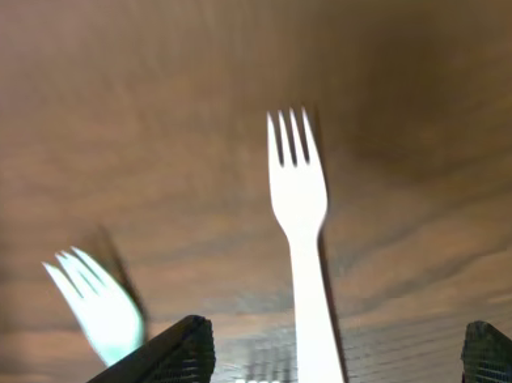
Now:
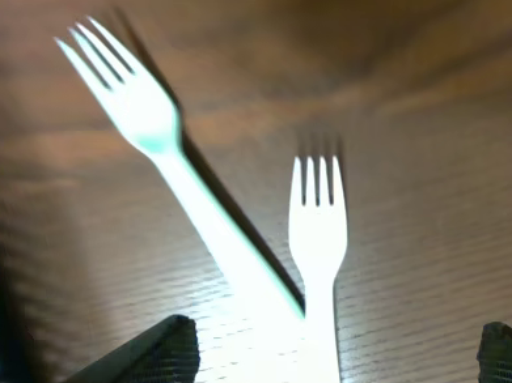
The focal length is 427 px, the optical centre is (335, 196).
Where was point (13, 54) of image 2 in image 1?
[14, 263]
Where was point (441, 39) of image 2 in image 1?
[384, 266]
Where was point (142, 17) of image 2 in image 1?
[121, 238]
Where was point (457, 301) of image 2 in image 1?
out of view
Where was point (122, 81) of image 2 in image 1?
[97, 292]
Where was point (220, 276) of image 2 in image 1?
out of view
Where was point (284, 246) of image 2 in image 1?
out of view
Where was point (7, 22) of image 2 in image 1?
[14, 238]
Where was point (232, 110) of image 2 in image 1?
hidden
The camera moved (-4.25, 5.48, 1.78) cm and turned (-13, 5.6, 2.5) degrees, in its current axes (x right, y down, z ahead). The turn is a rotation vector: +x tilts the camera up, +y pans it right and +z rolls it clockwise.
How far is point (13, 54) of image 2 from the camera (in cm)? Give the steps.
In image 1: (14, 263)
Lens distortion: small
With the camera's turn undone = (14, 263) rotated by (13, -5.6, -2.5) degrees = (-50, 183)
Parallax in y = 183 - 54 = 129 px
Pixels from centre = 183 - 196 = -13 px
Depth = (focal length * move down - pixels from centre * move ahead) / parallax = (427 * 5.48 - (-13) * 1.78) / 129 = (2339.96 - (-23.14)) / 129 = 2363.1 / 129 = 18.3 cm
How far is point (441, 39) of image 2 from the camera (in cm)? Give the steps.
In image 1: (384, 266)
Lens distortion: small
With the camera's turn undone = (384, 266) rotated by (13, -5.6, -2.5) degrees = (342, 167)
Parallax in y = 167 - 39 = 128 px
Pixels from centre = 167 - 196 = -29 px
Depth = (focal length * move down - pixels from centre * move ahead) / parallax = (427 * 5.48 - (-29) * 1.78) / 128 = (2339.96 - (-51.62)) / 128 = 2391.58 / 128 = 18.7 cm
